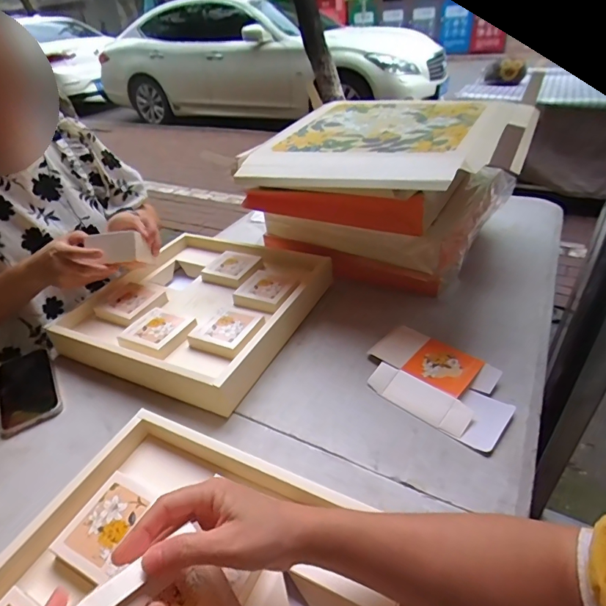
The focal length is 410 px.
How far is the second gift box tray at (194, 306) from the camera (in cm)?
71.8
